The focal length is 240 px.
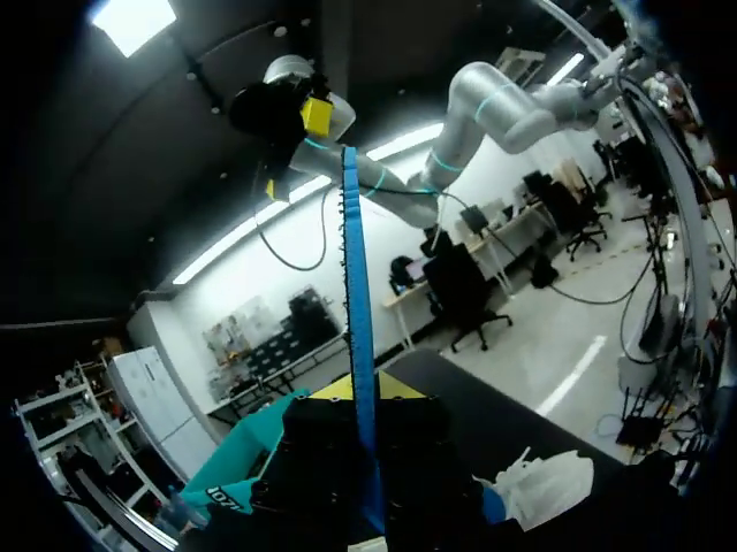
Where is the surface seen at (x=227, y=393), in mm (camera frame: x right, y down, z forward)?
(-2050, 1618, 2816)

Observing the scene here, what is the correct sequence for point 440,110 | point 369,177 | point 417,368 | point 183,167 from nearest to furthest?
point 369,177
point 417,368
point 183,167
point 440,110

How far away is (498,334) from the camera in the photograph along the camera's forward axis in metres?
2.053

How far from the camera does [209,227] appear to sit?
2.794 m

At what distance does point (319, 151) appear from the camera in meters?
0.434

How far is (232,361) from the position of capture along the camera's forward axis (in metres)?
2.953

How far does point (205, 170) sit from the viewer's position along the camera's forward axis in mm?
2289

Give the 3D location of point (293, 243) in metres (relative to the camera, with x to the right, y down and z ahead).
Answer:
(-1.039, -0.532, 3.183)

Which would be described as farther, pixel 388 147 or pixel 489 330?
pixel 388 147

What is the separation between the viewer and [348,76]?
1790 mm

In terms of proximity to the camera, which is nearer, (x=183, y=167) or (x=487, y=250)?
(x=183, y=167)

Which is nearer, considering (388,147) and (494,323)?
(494,323)

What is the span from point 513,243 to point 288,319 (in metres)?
3.435

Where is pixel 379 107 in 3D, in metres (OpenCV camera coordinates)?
(0.151, -2.588, 2.925)

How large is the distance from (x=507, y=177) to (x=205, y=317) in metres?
5.417

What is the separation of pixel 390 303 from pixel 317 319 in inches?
33.80

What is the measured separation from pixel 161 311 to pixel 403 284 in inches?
144.18

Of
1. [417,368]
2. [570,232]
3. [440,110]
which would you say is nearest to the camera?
[417,368]

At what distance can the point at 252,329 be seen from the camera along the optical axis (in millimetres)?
2774

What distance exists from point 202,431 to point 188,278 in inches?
85.98

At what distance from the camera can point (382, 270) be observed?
324.1 cm

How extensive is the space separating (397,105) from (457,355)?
3.520m

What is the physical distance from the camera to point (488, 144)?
11.298 feet
